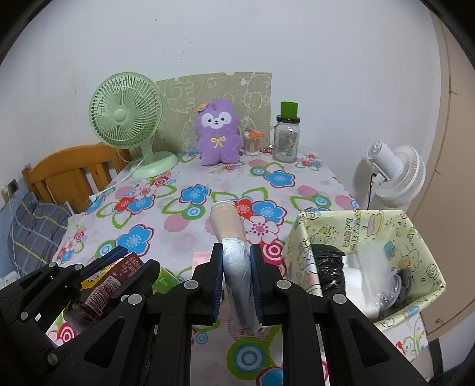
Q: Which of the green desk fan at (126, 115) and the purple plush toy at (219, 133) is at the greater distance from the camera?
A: The purple plush toy
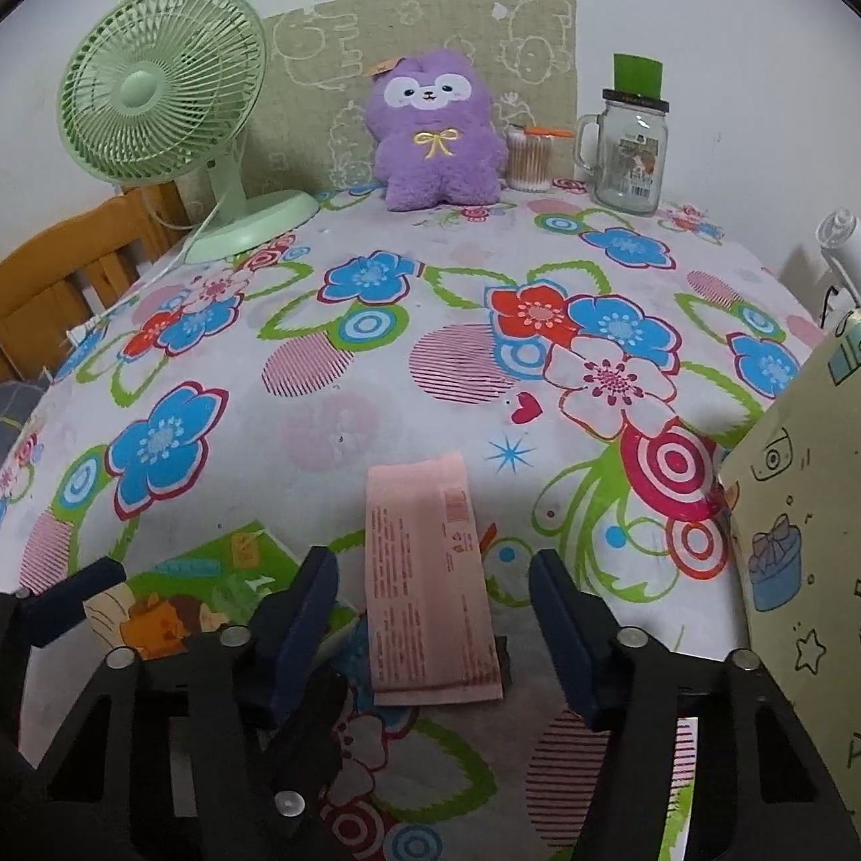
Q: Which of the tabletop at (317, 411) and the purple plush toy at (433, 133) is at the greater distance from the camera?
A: The purple plush toy
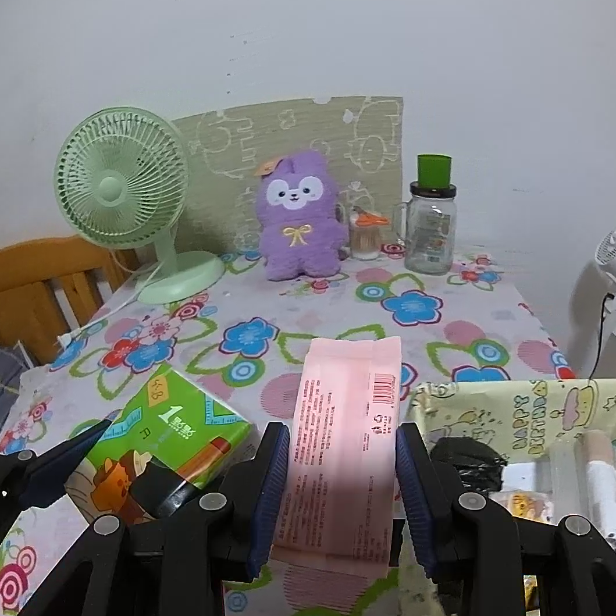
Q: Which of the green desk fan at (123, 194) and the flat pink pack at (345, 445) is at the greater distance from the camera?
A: The green desk fan
